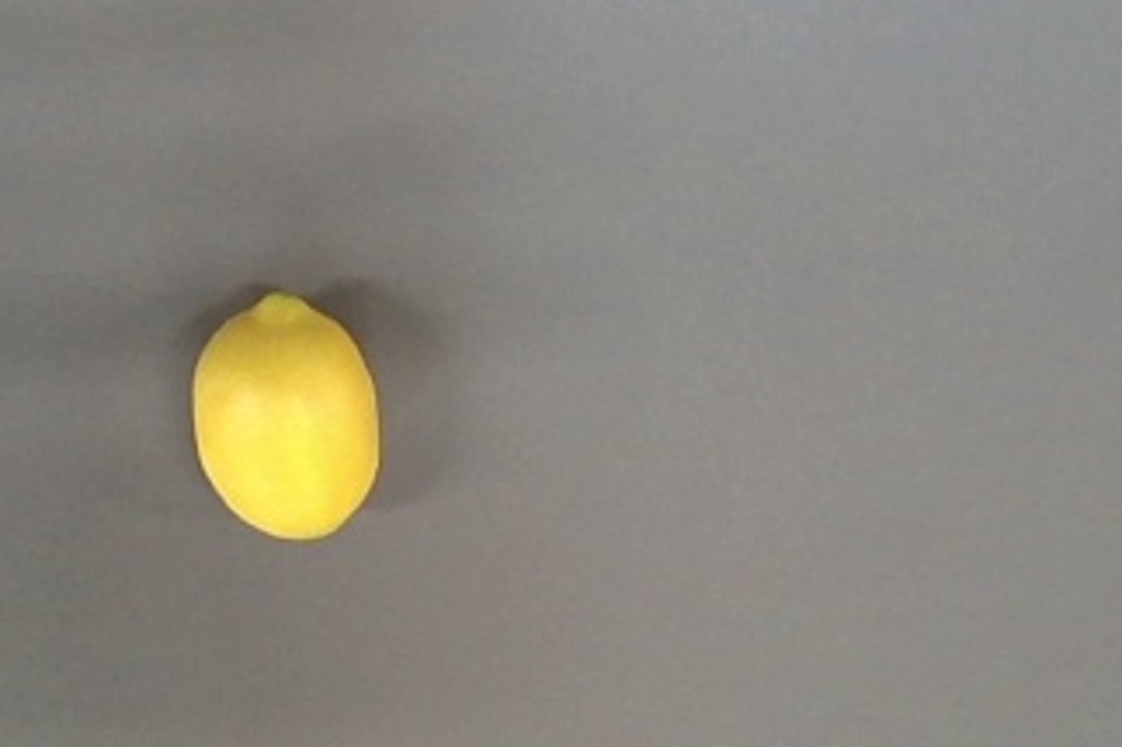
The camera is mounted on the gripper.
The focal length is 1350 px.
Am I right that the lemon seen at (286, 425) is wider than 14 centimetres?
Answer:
no
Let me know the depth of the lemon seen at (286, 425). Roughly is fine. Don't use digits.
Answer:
forty-six centimetres
